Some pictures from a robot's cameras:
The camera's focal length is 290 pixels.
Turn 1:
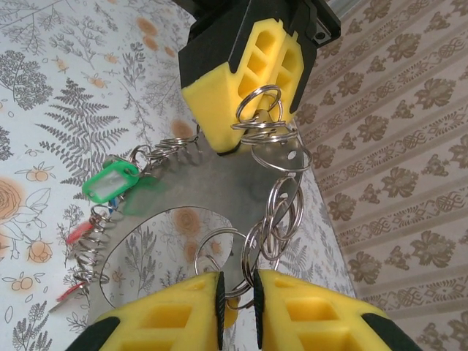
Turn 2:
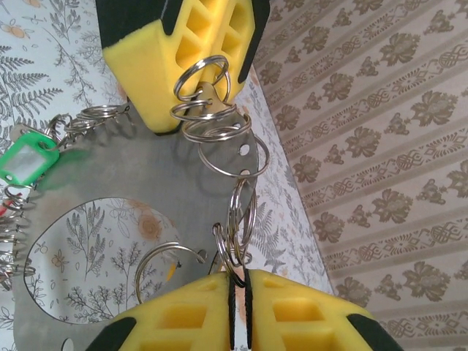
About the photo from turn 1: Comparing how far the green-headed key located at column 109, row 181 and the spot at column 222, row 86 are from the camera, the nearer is the spot at column 222, row 86.
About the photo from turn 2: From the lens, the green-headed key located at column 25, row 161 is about 0.17 metres away.
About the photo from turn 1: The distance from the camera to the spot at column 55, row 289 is 0.24 metres.
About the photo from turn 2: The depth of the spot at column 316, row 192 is 0.65 metres.
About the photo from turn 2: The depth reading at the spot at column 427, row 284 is 0.50 metres.
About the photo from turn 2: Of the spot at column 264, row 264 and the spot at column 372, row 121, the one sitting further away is the spot at column 372, row 121.
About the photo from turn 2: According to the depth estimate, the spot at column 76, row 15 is 0.37 metres from the camera.
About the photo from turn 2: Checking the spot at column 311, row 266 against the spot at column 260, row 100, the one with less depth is the spot at column 311, row 266.
